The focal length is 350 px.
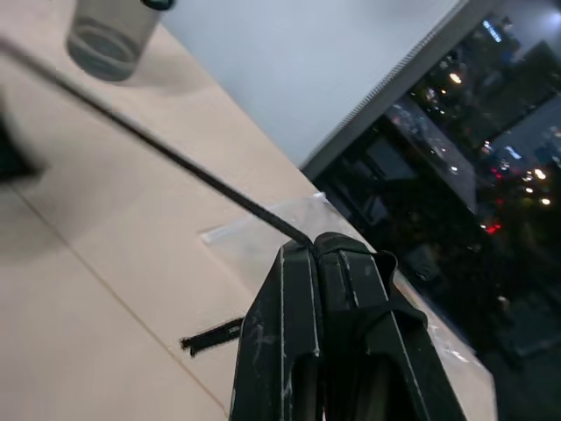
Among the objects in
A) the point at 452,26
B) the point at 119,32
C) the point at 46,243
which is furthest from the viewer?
the point at 452,26

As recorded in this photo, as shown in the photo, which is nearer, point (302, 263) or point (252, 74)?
point (302, 263)

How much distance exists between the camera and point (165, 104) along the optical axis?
483 mm

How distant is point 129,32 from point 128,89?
77 millimetres

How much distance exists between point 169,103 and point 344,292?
487 mm

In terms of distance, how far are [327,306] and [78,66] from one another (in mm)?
478

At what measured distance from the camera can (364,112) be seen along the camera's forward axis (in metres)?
0.78

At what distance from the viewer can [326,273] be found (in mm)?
73

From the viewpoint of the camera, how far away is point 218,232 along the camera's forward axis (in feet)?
1.32

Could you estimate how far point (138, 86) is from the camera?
468 mm

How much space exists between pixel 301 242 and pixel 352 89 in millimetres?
739

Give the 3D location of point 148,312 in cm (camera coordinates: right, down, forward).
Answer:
(-11.2, 8.9, 29.4)

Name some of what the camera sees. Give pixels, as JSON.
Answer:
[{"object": "cord", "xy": [181, 160]}]

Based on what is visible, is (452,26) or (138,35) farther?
(452,26)

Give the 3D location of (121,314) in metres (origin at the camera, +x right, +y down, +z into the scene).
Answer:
(-0.130, 0.086, 0.280)

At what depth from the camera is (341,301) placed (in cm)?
6.5

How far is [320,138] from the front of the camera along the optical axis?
2.671ft

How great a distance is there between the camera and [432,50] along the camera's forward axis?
0.74m
